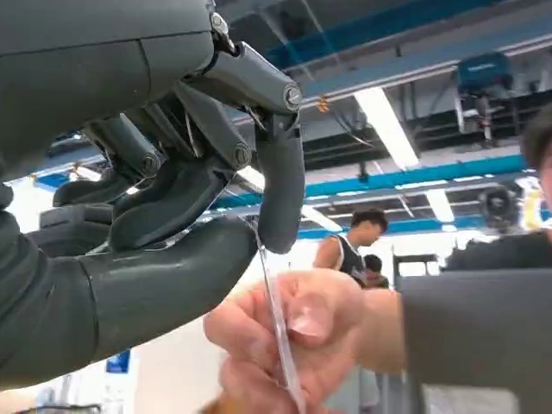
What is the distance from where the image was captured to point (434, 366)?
0.302 m

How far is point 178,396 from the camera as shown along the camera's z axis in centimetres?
56.2

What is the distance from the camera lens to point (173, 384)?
1.846 ft

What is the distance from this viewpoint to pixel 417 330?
0.313 meters

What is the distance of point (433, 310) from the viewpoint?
31.3cm

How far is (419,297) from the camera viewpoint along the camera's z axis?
31.9cm

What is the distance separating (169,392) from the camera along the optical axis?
55.1 cm

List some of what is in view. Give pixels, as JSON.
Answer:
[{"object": "white card", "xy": [279, 331]}]
